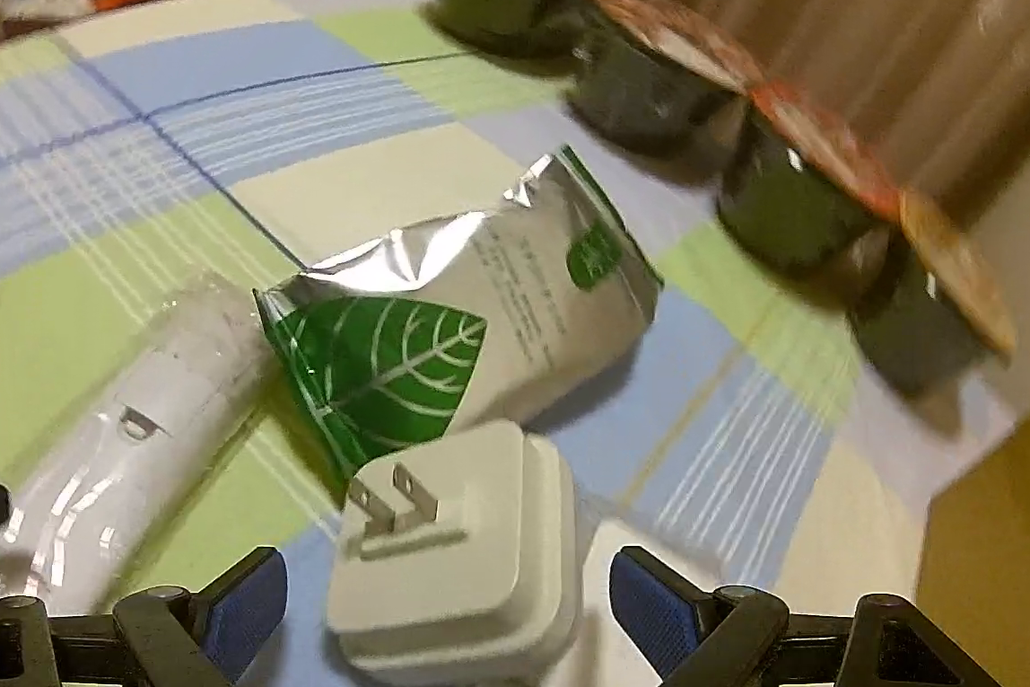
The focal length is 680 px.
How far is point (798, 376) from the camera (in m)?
0.296
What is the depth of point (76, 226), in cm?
20.0
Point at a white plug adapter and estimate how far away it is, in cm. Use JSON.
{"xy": [457, 566], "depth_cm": 12.5}
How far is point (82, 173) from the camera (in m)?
0.216
